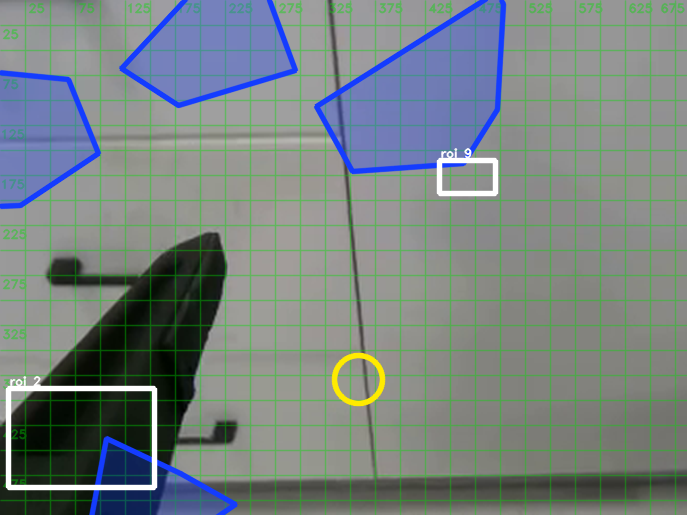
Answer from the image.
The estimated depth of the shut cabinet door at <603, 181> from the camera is 49 centimetres.
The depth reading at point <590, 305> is 56 centimetres.
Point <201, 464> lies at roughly 73 centimetres from the camera.
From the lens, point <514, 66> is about 44 centimetres away.
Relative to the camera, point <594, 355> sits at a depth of 60 centimetres.
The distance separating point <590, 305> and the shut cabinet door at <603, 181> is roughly 13 centimetres.
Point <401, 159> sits 49 centimetres from the camera.
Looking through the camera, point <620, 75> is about 44 centimetres away.
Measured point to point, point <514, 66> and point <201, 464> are 52 centimetres apart.
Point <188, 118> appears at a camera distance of 48 centimetres.
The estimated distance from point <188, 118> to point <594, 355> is 40 centimetres.
